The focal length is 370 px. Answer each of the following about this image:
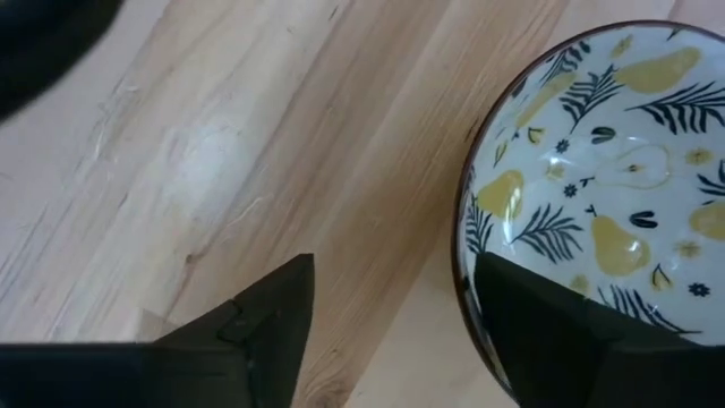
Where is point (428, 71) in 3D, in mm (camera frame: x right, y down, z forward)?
(26, -55, 148)

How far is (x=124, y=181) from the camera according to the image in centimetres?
13.0

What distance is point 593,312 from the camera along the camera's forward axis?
6.9 cm

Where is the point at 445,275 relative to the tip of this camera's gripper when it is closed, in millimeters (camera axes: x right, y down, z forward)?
(23, 9, 42)

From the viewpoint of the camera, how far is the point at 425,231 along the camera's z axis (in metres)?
0.149

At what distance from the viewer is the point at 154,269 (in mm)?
132

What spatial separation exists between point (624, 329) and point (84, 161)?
6.37 inches

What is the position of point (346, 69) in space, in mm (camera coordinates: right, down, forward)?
(-7, -54, 142)

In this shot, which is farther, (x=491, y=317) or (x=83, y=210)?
(x=83, y=210)

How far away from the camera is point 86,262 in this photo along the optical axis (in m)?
0.129

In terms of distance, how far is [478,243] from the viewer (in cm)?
13.8

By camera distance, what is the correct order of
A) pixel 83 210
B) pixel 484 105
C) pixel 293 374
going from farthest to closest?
pixel 484 105, pixel 83 210, pixel 293 374

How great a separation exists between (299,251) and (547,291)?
0.090 metres

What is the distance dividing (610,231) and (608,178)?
0.022 meters

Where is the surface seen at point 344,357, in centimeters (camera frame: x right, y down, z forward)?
(-0.8, 5.9, 14.5)

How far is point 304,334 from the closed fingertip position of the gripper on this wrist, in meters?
0.033

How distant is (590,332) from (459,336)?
9.7 centimetres

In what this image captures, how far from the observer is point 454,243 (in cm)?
9.4

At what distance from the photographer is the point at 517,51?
154mm

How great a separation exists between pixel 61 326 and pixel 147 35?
0.353ft

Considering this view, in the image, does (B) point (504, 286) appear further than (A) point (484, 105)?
No

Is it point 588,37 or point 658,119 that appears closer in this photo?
point 588,37

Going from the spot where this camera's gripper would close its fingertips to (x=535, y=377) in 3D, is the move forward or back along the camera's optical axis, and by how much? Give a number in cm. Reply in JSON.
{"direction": "back", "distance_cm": 3.2}

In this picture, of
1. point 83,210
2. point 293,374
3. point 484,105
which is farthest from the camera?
point 484,105

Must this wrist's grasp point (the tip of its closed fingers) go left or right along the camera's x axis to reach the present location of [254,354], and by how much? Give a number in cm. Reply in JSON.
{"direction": "left", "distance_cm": 2.9}

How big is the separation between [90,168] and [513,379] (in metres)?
0.149

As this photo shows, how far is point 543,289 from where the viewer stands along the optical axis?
0.079 meters
